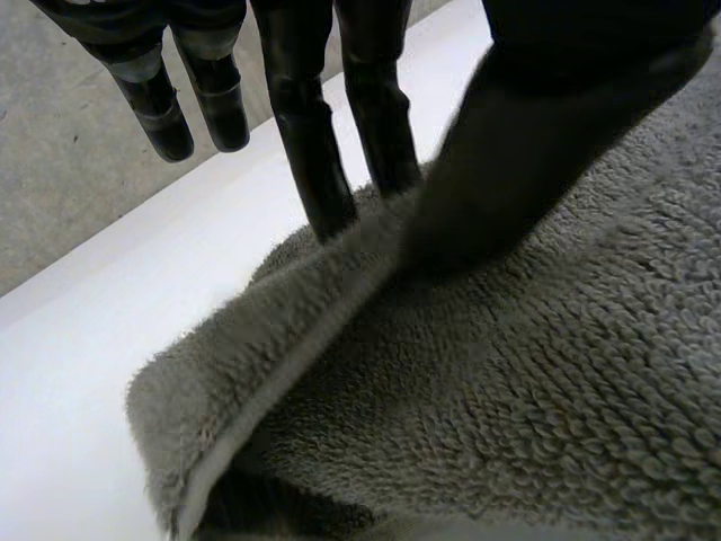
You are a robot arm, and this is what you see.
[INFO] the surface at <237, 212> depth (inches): 15.1
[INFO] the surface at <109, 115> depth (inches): 20.3
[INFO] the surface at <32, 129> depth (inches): 19.0
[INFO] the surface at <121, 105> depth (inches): 20.4
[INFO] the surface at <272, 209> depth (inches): 14.0
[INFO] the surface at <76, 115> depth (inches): 19.6
